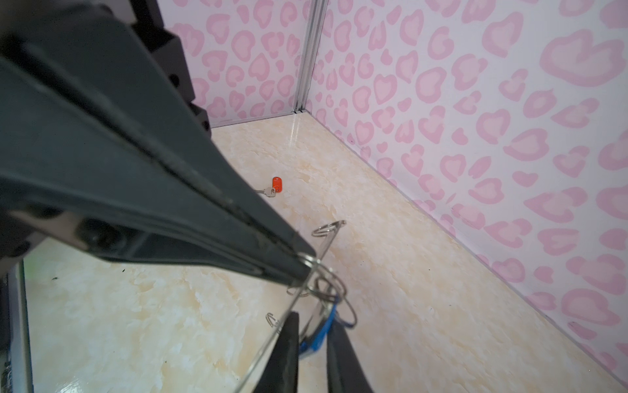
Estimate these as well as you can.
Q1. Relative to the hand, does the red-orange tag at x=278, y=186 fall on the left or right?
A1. Left

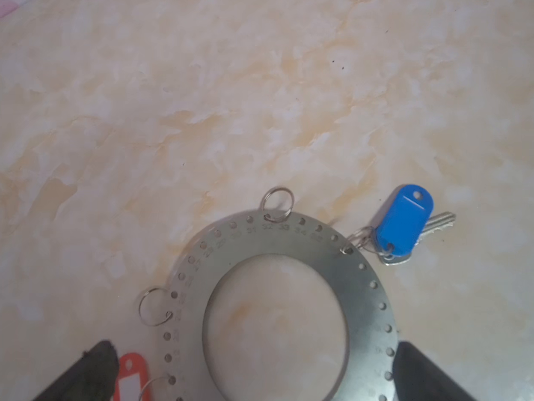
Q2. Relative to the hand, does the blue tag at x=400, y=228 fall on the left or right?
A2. Right

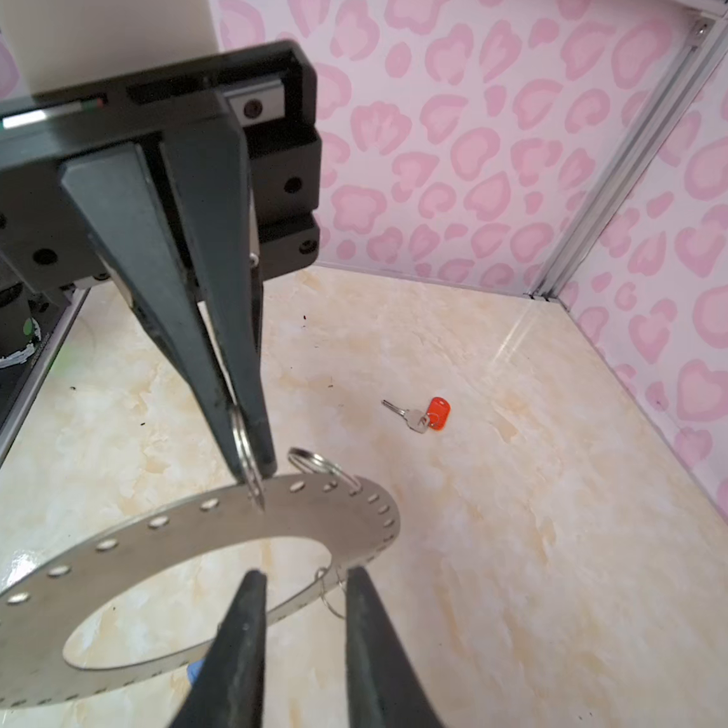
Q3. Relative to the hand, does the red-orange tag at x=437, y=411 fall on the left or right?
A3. Right

